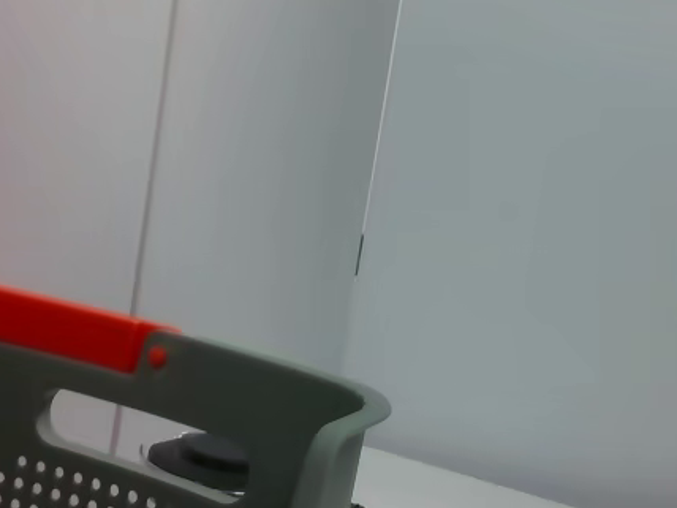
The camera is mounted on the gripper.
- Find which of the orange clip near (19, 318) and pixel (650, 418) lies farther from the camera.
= pixel (650, 418)
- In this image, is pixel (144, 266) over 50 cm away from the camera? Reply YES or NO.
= YES
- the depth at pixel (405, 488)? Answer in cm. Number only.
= 86.0
